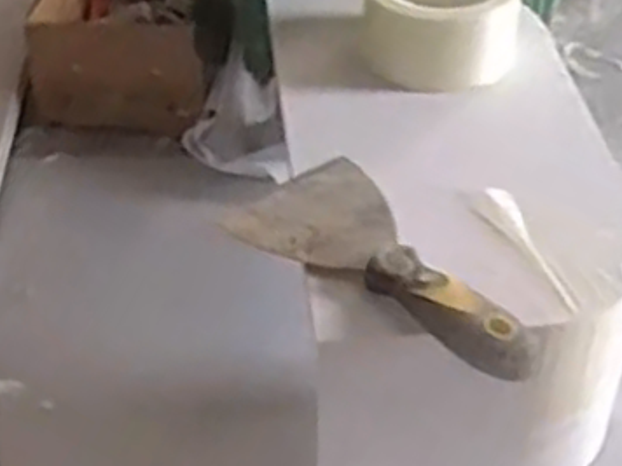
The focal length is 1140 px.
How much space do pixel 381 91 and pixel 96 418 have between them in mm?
286

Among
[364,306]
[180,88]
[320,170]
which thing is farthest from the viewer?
[180,88]

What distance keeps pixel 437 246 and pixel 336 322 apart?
0.085m

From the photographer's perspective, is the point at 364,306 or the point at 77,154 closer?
the point at 364,306

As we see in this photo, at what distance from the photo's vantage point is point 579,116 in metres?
0.745

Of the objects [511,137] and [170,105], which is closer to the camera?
[511,137]

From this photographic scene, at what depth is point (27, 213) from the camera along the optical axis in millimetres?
926

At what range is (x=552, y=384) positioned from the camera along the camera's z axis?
0.627 meters

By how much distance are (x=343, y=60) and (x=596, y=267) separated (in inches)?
10.92

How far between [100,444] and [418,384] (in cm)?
22.6

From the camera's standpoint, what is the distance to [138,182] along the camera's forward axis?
0.960 meters

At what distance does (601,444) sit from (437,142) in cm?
21.3

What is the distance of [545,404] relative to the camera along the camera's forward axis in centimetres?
63.6

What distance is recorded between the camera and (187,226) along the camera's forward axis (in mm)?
910

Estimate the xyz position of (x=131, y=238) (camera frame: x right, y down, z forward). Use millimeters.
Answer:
(-142, 4, 900)

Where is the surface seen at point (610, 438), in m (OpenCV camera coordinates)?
(0.187, 0.129, 0.721)

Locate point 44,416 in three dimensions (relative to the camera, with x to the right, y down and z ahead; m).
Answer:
(-0.172, 0.118, 0.730)

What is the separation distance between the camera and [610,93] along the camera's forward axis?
39.92 inches

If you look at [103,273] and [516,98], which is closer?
[516,98]

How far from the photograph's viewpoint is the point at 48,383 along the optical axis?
746 mm

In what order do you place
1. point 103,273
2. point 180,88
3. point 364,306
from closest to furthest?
point 364,306
point 103,273
point 180,88

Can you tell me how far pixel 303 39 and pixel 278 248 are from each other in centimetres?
24.7

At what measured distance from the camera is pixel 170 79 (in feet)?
3.148
